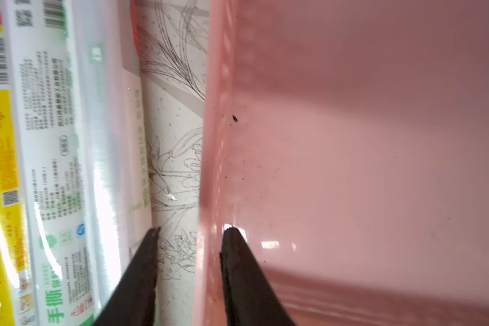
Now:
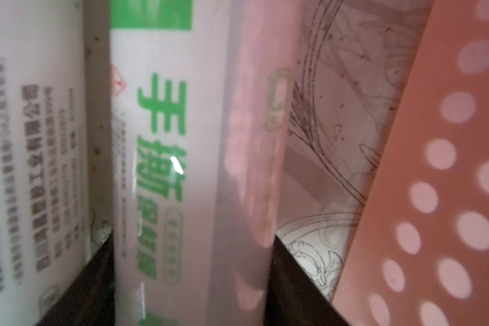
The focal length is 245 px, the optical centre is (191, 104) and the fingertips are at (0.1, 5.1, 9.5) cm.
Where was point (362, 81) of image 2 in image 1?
[208, 49]
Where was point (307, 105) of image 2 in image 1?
[185, 66]
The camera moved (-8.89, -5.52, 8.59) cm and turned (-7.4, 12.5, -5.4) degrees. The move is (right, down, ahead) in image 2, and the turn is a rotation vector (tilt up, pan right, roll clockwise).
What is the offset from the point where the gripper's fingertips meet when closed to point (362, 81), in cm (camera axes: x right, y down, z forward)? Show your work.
Same point in image 1: (208, 49)
Lens distortion: small
Corrected for the turn = (208, 49) rotated by (7.4, -12.5, 5.4) degrees = (161, 13)
Shift in x = 161 - 362 = -201 px
Pixels from centre = 161 - 191 = -30 px
Depth = (focal length * move right - pixels from centre * move ahead) / shift = (245 * (-8.89) - (-30) * 8.59) / (-201) = (-2178.05 - (-257.7)) / (-201) = -1920.35 / (-201) = 9.6 cm
Right of the camera = (x - centre x) * depth / focal length = (362 - 191) * 9.6 / 245 = 6.7 cm
Down from the camera = (y - centre y) * depth / focal length = (81 - 104) * 9.6 / 245 = -0.9 cm
From the fingertips = (right, down, depth) - fingertips = (6.7, -0.9, 9.6) - (0.1, 5.1, 9.5) = (6.6, -6.0, 0.1) cm
Between the fingers? no
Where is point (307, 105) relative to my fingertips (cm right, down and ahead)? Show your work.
Same point in image 1: (185, 66)
Lens distortion: small
Corrected for the turn = (185, 66) rotated by (7.4, -12.5, 5.4) degrees = (135, 28)
Shift in x = 135 - 307 = -172 px
Pixels from centre = 135 - 191 = -56 px
Depth = (focal length * move right - pixels from centre * move ahead) / shift = (245 * (-8.89) - (-56) * 8.59) / (-172) = (-2178.05 - (-481.04)) / (-172) = -1697.01 / (-172) = 9.9 cm
Right of the camera = (x - centre x) * depth / focal length = (307 - 191) * 9.9 / 245 = 4.7 cm
Down from the camera = (y - centre y) * depth / focal length = (105 - 104) * 9.9 / 245 = 0.0 cm
From the fingertips = (right, down, depth) - fingertips = (4.7, 0.0, 9.9) - (0.1, 5.1, 9.5) = (4.6, -5.1, 0.4) cm
Between the fingers? no
